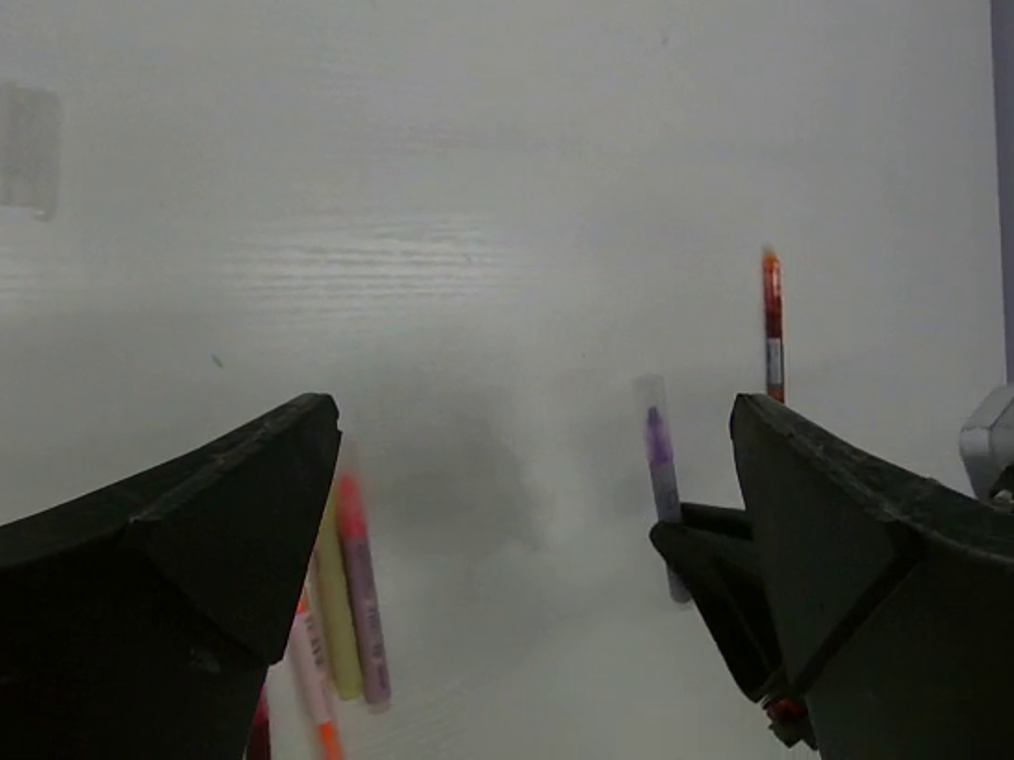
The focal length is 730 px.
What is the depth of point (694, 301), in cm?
44.0
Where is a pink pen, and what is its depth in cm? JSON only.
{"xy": [353, 518], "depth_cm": 30.8}
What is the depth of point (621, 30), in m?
0.407
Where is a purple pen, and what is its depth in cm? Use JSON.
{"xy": [649, 388], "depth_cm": 41.7}
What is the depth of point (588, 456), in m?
0.390
